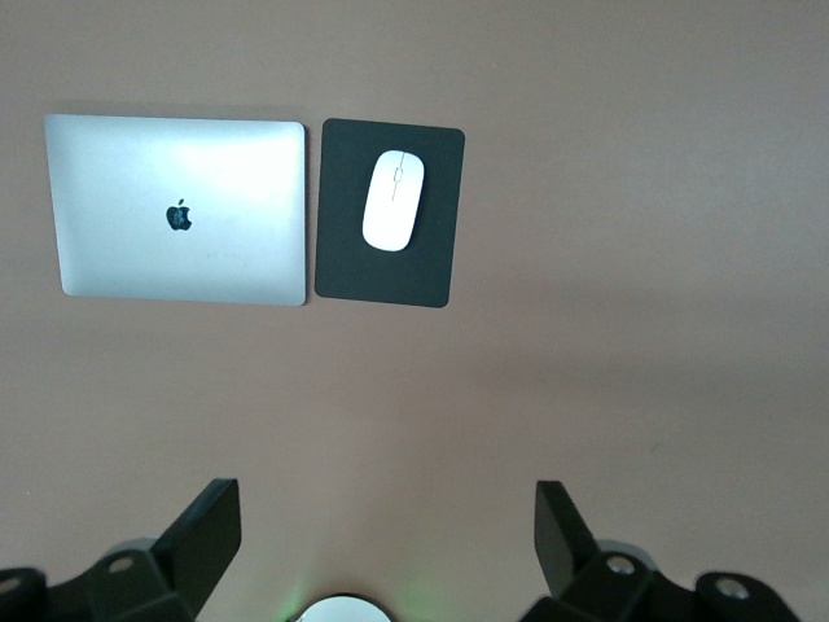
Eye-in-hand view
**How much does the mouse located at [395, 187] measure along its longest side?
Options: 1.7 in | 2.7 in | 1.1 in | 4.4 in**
4.4 in

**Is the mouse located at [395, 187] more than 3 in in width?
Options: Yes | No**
No

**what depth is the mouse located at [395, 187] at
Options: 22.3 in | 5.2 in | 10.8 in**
22.3 in

